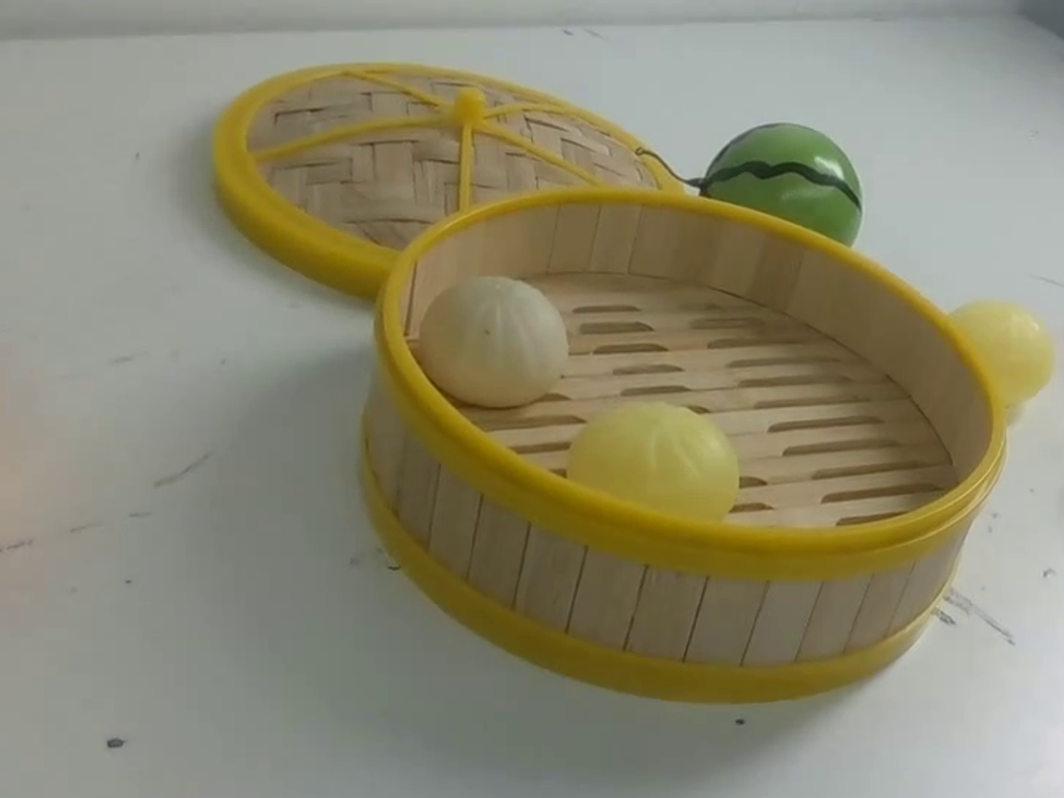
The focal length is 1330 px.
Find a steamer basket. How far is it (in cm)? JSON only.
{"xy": [736, 319], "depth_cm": 53.6}
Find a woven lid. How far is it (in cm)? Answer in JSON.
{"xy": [360, 148], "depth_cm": 57.8}
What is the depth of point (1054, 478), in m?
0.550
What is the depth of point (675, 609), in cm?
38.7
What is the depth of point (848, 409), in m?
0.504
